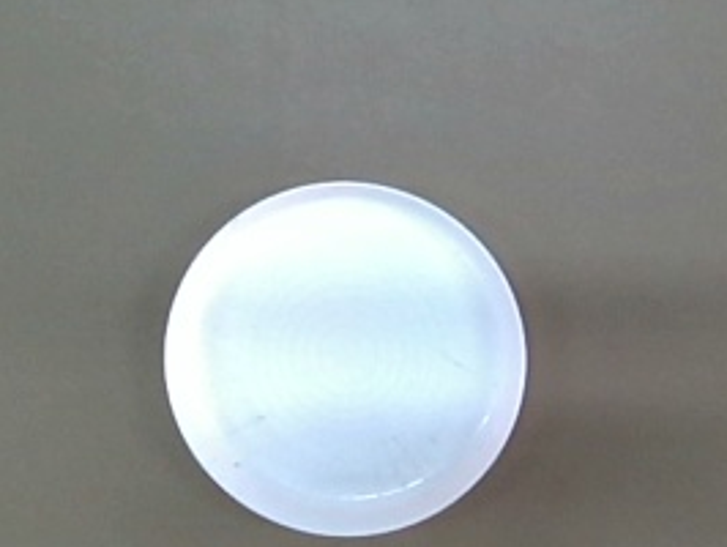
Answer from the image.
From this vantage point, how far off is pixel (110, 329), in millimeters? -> 571 mm
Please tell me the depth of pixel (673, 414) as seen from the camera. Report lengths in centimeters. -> 56 cm
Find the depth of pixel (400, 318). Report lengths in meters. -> 0.56 m
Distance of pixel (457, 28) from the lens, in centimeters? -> 54 cm
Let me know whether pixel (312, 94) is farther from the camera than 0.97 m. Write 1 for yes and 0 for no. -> 0
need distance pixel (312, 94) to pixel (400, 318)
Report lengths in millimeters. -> 125 mm
